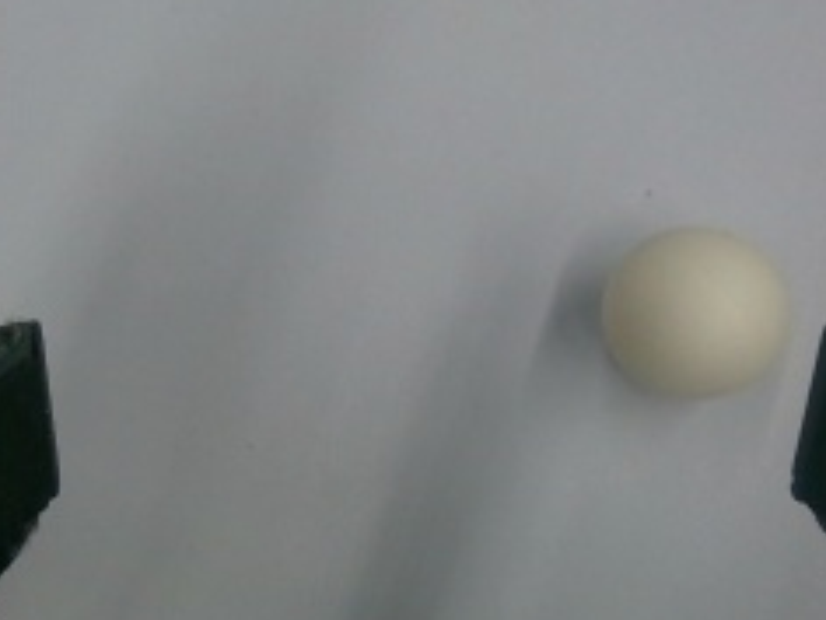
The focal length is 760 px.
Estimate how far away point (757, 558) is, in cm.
18.5
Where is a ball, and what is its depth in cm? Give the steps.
Pixel: (691, 313)
Edge pixels: (694, 229), (694, 397)
Size in pixels = 397 - 229 = 168 px
True size ~ 3.8 cm
Depth = focal length * true size / size in pixels = 760 * 3.8 / 168 = 17.2 cm
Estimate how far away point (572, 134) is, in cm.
21.7
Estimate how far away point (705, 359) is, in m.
0.164
